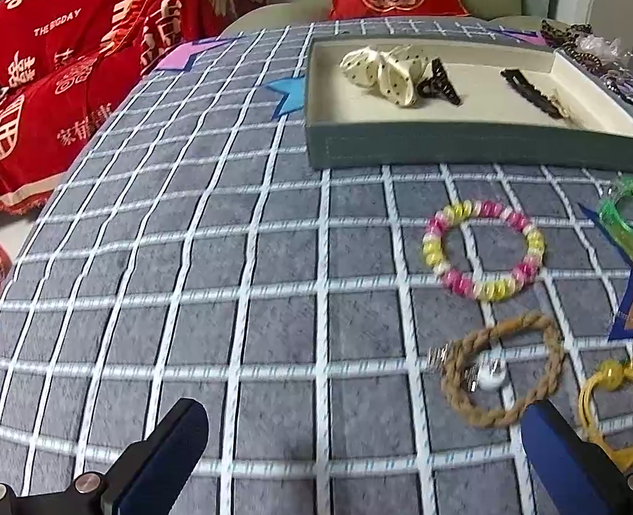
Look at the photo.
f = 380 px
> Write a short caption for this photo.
A robot gripper hovers over a grey checked cloth with bracelets, hair ties and an open box of hair accessories.
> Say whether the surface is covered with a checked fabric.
Yes, the surface is covered with a checked fabric.
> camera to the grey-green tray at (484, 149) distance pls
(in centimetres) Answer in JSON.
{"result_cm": 23}
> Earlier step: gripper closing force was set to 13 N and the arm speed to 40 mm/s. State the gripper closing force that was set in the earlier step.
The gripper closing force was set to 13 N.
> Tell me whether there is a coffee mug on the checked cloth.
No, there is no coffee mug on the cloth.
